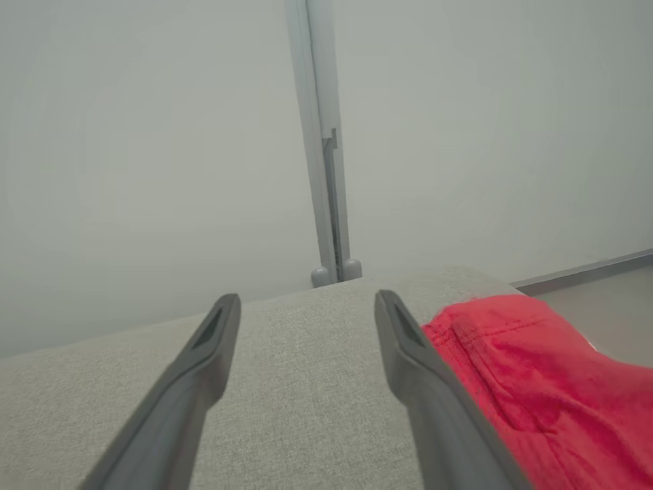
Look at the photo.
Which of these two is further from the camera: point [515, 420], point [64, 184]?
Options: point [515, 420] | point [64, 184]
point [64, 184]
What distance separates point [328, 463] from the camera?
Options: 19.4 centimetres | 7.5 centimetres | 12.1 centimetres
19.4 centimetres
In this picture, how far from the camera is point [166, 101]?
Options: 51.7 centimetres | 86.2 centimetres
51.7 centimetres
